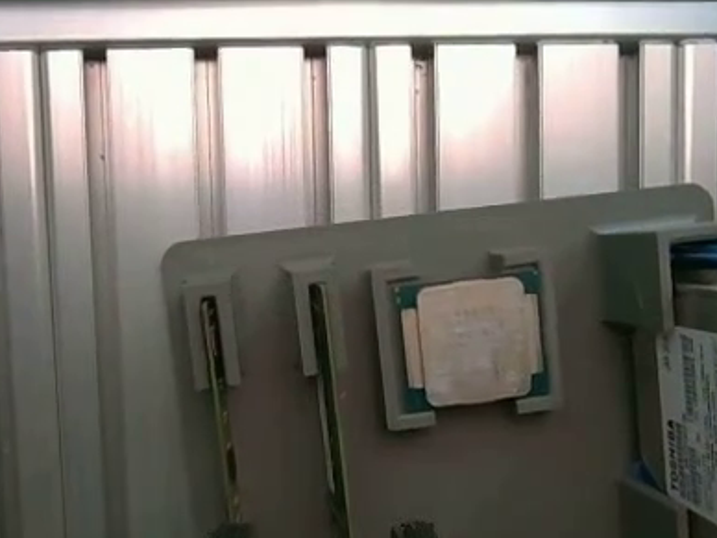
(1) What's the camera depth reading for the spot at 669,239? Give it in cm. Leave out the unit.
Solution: 24.4
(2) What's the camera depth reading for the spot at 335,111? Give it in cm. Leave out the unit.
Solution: 27.1
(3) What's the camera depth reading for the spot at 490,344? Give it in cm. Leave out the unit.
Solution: 26.0
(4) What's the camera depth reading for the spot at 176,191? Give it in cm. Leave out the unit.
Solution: 26.2
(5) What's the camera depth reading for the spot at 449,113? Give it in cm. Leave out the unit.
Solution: 27.8
